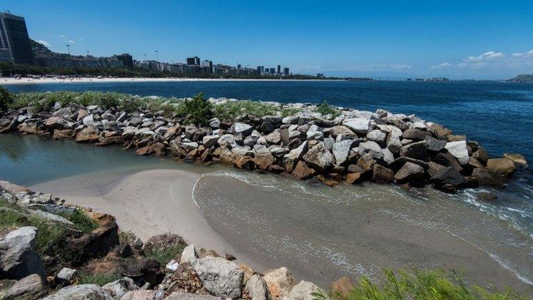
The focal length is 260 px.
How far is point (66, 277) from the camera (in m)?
3.971
